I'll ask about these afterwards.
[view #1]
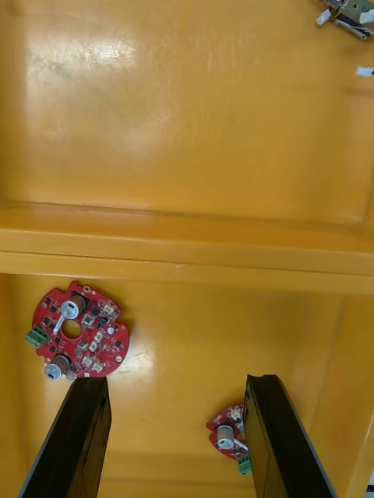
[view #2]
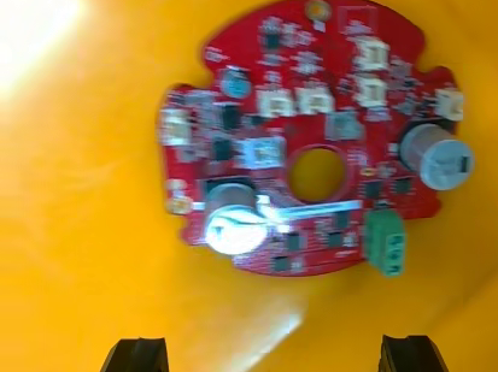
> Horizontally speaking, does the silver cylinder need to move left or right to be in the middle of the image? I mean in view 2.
left
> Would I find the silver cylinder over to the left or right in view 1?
left
